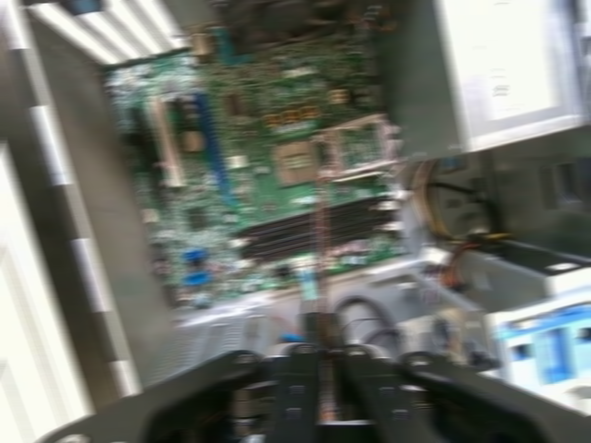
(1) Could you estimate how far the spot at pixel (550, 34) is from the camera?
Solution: I'd say 22.3 cm.
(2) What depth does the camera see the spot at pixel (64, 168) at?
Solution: The depth is 20.7 cm.
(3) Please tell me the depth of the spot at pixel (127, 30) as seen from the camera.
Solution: 29.2 cm.
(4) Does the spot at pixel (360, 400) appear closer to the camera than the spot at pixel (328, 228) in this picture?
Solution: yep
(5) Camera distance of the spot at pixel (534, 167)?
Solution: Looks like 31.4 cm.
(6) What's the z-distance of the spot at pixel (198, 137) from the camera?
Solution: Depth: 35.1 cm.
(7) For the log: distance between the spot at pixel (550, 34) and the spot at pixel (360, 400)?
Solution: Straight line: 25.2 cm.
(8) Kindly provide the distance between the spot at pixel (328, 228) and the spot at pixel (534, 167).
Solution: The distance is about 19.0 cm.
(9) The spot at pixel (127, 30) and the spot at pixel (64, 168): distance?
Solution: I'd say 15.1 cm.
